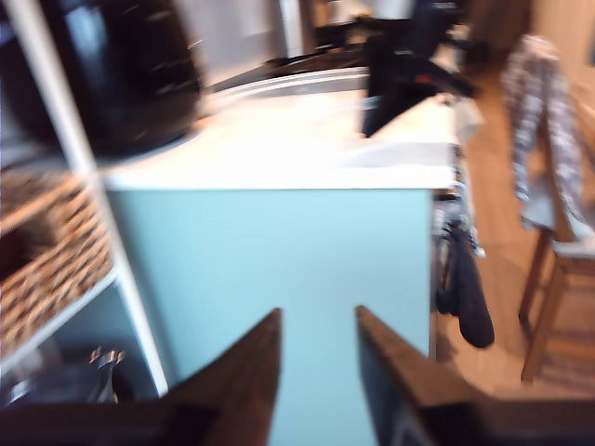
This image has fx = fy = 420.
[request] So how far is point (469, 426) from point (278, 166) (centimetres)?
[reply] 40.9 cm
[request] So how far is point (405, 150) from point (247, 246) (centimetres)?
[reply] 21.6 cm
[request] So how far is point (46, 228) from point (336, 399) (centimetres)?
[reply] 42.7 cm
